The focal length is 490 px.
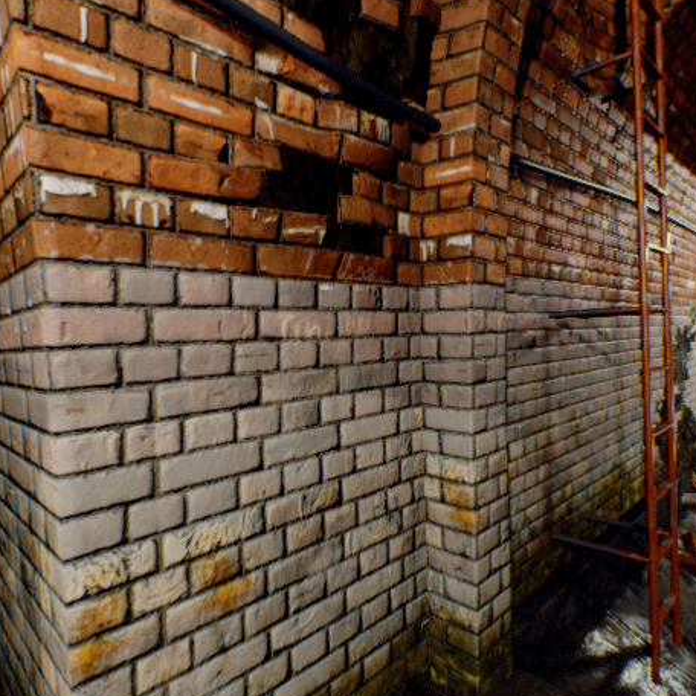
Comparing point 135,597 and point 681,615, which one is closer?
point 135,597

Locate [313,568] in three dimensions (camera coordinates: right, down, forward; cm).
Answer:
(-11, 69, 153)

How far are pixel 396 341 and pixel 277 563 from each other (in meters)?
0.86

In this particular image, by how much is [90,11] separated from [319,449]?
49.6 inches

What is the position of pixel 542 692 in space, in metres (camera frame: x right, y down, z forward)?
(0.74, 1.31, 1.89)

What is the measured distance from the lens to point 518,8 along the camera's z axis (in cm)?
182

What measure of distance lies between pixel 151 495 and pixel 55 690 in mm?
514

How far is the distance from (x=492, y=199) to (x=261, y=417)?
1193mm

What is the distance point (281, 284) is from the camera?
4.72ft

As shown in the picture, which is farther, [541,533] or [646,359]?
[541,533]

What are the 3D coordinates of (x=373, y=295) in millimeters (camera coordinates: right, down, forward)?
(85, -186, 1732)

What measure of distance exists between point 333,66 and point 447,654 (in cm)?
211

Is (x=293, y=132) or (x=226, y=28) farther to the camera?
(x=293, y=132)

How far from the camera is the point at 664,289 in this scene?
9.06ft

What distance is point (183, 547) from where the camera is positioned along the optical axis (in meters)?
1.22

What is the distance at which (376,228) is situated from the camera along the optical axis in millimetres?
1670

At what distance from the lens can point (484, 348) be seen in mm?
1857

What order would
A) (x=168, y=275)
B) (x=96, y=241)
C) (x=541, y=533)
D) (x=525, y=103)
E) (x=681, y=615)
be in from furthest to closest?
(x=681, y=615)
(x=541, y=533)
(x=525, y=103)
(x=168, y=275)
(x=96, y=241)

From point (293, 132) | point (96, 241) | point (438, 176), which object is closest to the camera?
point (96, 241)

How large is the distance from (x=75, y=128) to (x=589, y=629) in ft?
10.5

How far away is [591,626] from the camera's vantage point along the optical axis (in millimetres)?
2701

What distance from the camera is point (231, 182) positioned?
127 centimetres

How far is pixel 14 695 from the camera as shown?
152 centimetres
